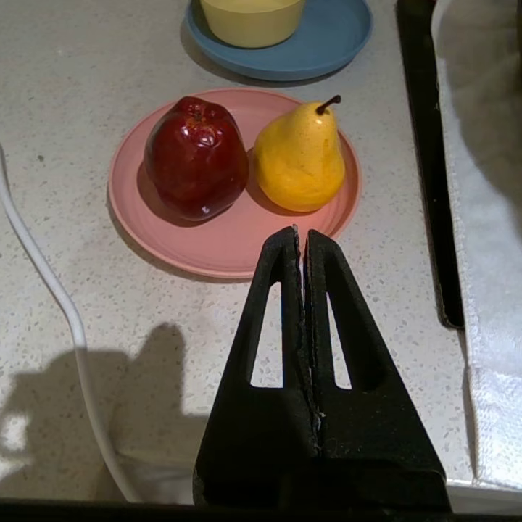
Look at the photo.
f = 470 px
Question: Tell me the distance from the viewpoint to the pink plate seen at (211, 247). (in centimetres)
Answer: Approximately 34.2 centimetres.

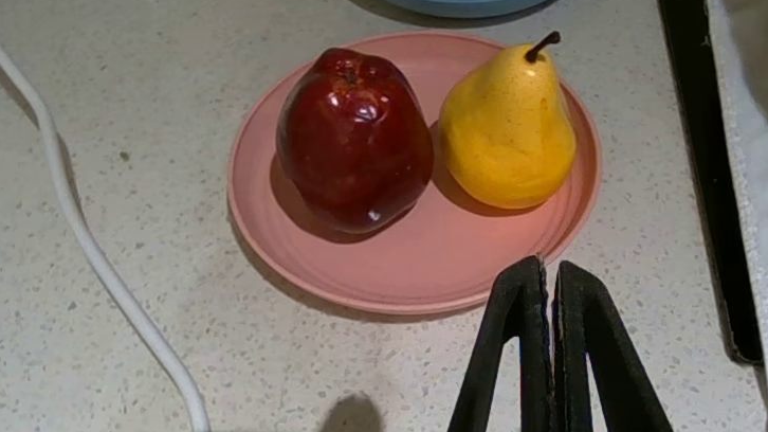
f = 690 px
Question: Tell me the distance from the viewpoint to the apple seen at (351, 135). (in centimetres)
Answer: Approximately 30.3 centimetres.

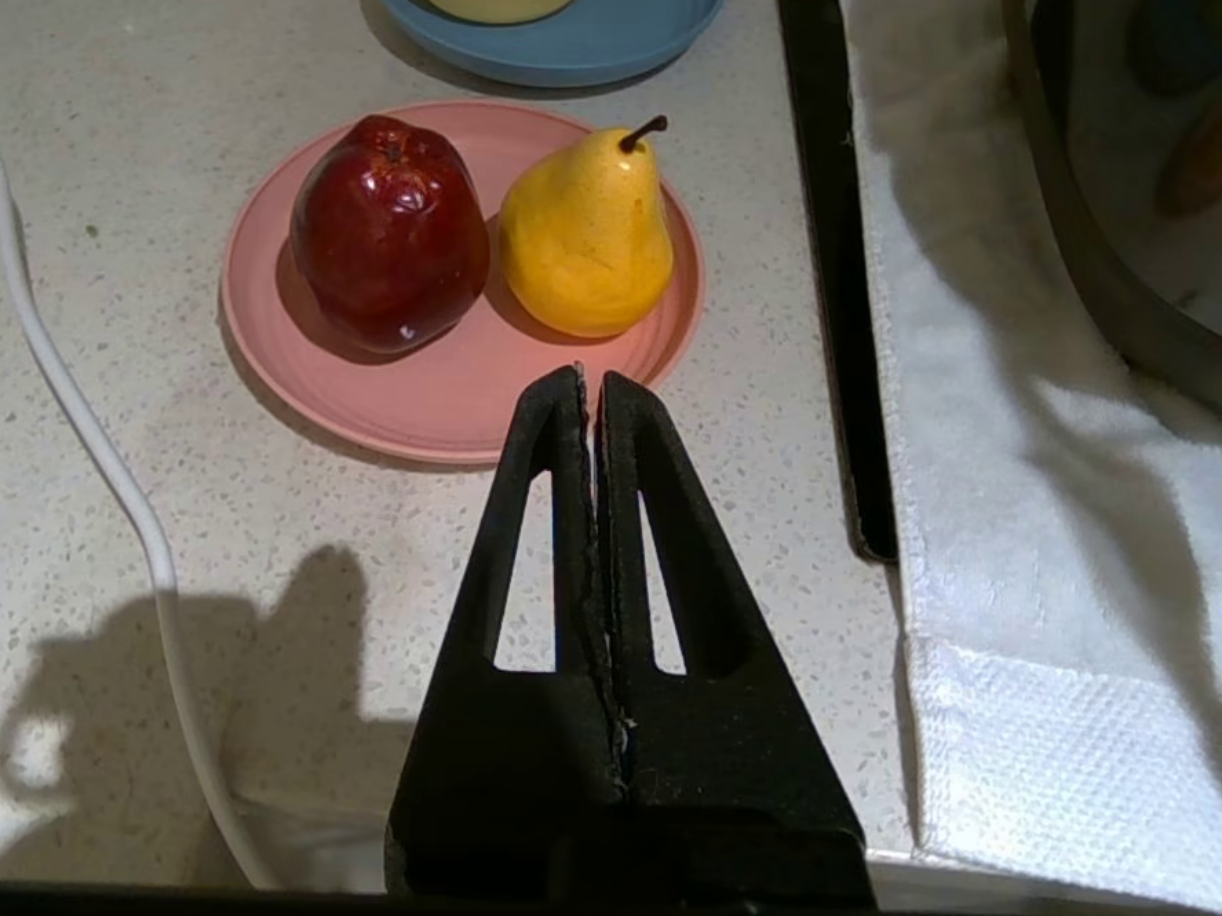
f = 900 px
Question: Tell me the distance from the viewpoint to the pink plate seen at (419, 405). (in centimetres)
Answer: Approximately 34.0 centimetres.

